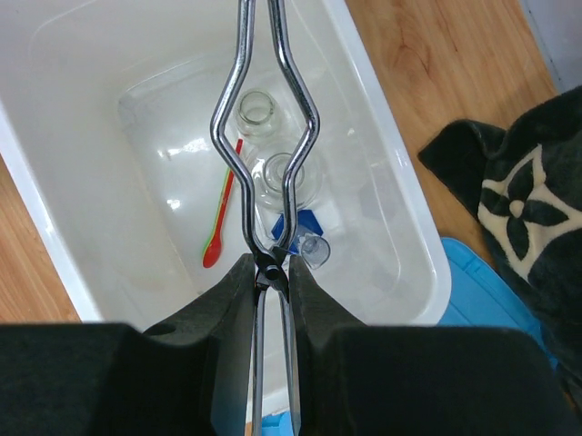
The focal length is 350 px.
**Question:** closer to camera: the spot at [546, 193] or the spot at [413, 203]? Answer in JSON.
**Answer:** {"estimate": "spot at [413, 203]"}

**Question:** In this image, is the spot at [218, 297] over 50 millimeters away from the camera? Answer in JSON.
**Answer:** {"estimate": true}

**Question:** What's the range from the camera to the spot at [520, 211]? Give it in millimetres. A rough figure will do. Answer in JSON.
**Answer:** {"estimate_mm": 358}

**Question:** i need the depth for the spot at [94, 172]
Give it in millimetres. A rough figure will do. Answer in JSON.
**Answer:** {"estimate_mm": 291}

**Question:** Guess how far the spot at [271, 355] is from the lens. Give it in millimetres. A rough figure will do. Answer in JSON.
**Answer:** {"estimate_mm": 272}

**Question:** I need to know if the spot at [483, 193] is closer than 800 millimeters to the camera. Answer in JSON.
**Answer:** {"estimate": true}

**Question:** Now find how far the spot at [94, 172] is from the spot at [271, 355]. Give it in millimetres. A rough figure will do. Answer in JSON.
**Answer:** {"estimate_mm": 208}

